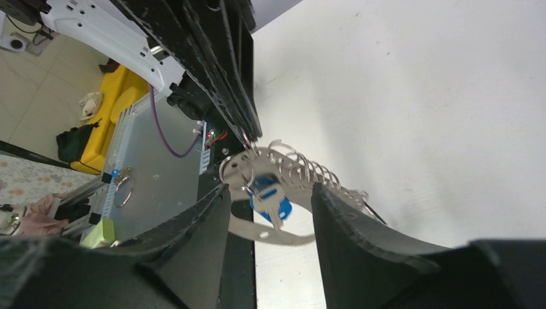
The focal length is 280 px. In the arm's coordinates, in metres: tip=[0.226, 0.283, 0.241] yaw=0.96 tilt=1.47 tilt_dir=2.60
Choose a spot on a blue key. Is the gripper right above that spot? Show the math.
Blue key: at (270, 198)
Where the gripper would land: (386, 263)
Offset right in the image: about -0.022 m
Offset up in the image: about 0.012 m
Image right, in the arm's axes = (cos(yaw), sin(yaw)) = (cos(0.96), sin(0.96)) = (0.574, 0.819)
Image up, in the arm's axes = (-sin(yaw), cos(yaw)) = (-0.819, 0.574)
Move = offset right * image right + offset up * image up = -0.022 * (0.574, 0.819) + 0.012 * (-0.819, 0.574) = (-0.022, -0.011) m
New position = tip + move = (0.226, 0.283) + (-0.022, -0.011) = (0.204, 0.272) m
Distance to move = sqrt((-0.022)^2 + (-0.011)^2) = 0.025 m
Lined up (within 0.02 m)? 0.025 >= 0.02, so no
